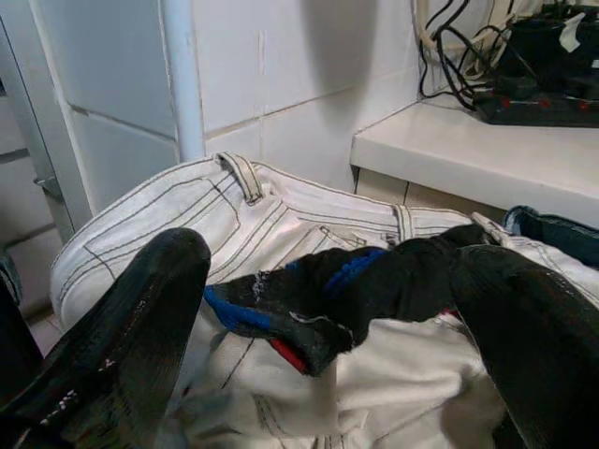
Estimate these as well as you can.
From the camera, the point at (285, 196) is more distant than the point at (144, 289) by 0.17 metres.
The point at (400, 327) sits 0.18 metres from the camera.
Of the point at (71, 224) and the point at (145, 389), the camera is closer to the point at (145, 389).
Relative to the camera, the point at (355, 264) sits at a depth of 0.17 metres.
